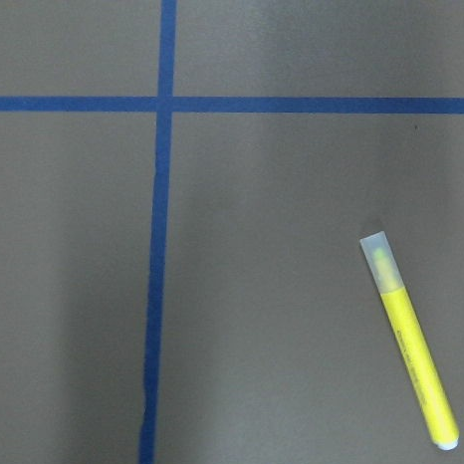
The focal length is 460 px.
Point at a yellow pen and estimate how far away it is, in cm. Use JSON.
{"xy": [411, 346], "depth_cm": 27.9}
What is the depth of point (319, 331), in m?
0.29
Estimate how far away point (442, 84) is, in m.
0.29
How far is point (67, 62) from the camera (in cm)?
30.2
